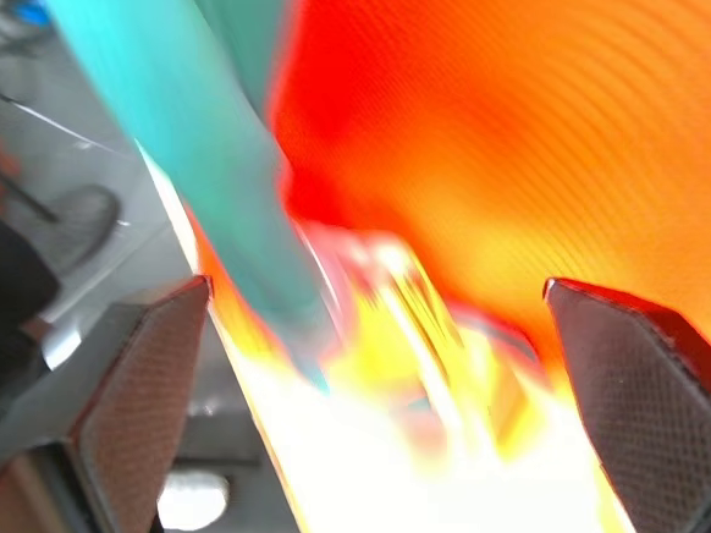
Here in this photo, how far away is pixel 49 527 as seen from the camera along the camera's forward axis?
5.7cm

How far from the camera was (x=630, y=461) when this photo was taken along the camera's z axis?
0.253 feet

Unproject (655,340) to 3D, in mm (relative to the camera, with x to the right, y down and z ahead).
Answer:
(43, 11, 69)

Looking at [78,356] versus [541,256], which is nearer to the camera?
[78,356]

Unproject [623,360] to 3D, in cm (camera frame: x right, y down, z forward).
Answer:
(4.2, 1.5, 7.6)

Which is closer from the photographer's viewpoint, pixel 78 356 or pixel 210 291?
pixel 78 356

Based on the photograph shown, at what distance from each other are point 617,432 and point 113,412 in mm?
79

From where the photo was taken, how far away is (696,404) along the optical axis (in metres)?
0.062

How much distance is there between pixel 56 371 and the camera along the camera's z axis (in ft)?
0.215

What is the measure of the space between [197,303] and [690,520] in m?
0.086

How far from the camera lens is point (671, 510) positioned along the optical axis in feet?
0.221

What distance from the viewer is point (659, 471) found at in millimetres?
70

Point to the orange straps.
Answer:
[484,135]

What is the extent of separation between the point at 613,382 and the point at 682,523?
0.022m

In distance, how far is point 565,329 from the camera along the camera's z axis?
0.100 m

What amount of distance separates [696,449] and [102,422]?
0.077 m

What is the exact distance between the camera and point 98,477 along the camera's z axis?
61 mm
